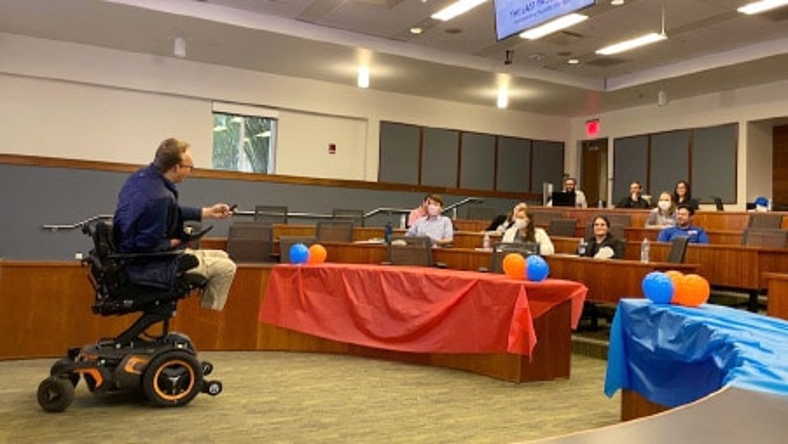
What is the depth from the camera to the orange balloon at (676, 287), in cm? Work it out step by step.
Opposite edges: (670, 270), (678, 303)
Actual size parallel to the image plane ≈ 16.3 cm
Size in pixels = sqrt((678 - 670)^2 + (303 - 270)^2) = 34 px
Focal length ≈ 670 px
Depth = focal length * actual size / size in pixels = 670 * 16.3 / 34 = 321.2 cm
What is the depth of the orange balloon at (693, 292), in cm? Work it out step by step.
Opposite edges: (674, 291), (710, 290)
Actual size parallel to the image plane ≈ 16.7 cm
Size in pixels = sqrt((710 - 674)^2 + (291 - 290)^2) = 36 px
Depth = focal length * actual size / size in pixels = 670 * 16.7 / 36 = 310.8 cm
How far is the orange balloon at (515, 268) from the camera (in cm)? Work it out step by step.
Opposite edges: (514, 253), (514, 279)
Actual size parallel to the image plane ≈ 17.3 cm
Size in pixels = 279 - 253 = 26 px
Depth = focal length * actual size / size in pixels = 670 * 17.3 / 26 = 445.8 cm
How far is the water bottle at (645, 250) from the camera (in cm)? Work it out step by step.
Opposite edges: (645, 238), (644, 263)
Actual size parallel to the image plane ≈ 21.7 cm
Size in pixels = sqrt((645 - 644)^2 + (263 - 238)^2) = 25 px
Depth = focal length * actual size / size in pixels = 670 * 21.7 / 25 = 581.6 cm
